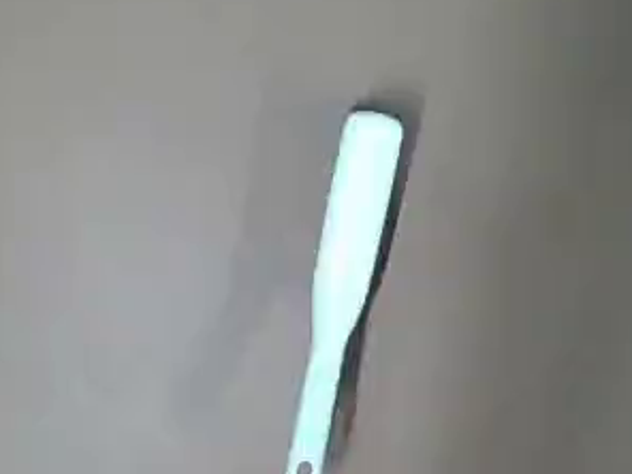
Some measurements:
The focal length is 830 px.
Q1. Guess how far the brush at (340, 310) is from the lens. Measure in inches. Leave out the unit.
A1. 22.2

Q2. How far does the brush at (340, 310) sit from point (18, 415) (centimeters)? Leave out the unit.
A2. 27.2

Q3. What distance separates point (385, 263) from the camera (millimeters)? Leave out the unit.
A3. 609

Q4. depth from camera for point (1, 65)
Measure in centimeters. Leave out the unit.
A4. 60.6

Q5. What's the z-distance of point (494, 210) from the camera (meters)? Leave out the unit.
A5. 0.605

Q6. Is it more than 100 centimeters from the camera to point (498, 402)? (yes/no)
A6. No.

